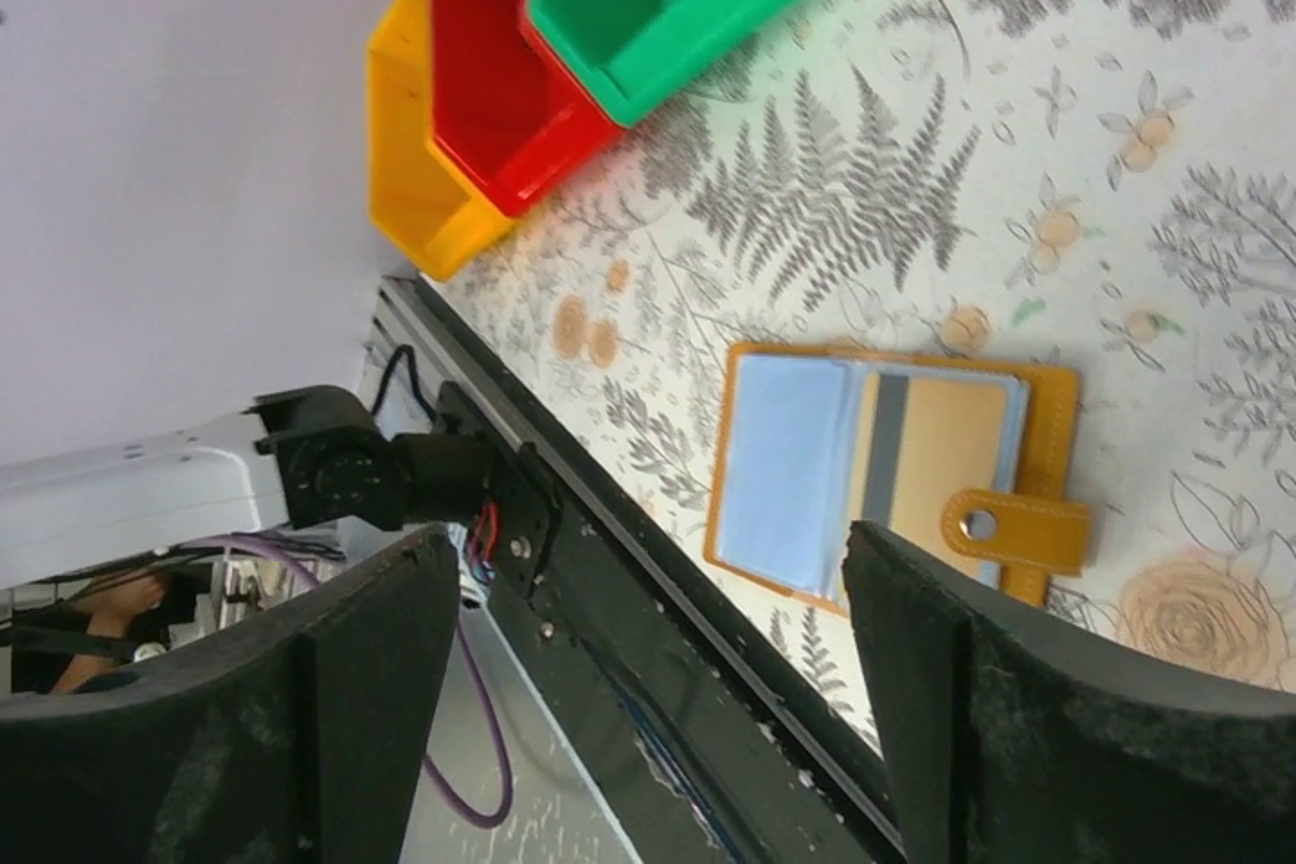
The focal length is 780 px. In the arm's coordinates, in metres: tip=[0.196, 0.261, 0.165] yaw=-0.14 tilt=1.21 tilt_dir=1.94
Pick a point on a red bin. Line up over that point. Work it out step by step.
Red bin: at (517, 107)
Where the gripper would land: (1018, 523)
Offset right in the image ~ -0.306 m
Offset up in the image ~ 0.257 m
Image right, in the arm's axes = (cos(yaw), sin(yaw)) = (cos(-0.14), sin(-0.14)) = (0.990, -0.140)
Image up, in the arm's axes = (-sin(yaw), cos(yaw)) = (0.140, 0.990)
Move = offset right * image right + offset up * image up = -0.306 * (0.990, -0.140) + 0.257 * (0.140, 0.990) = (-0.267, 0.297) m
Goal = tip + move = (0.196, 0.261) + (-0.267, 0.297) = (-0.071, 0.558) m
Length of the move = sqrt((-0.267)**2 + 0.297**2) = 0.399 m
Lined up already (within 0.02 m)? 0.399 >= 0.02, so no
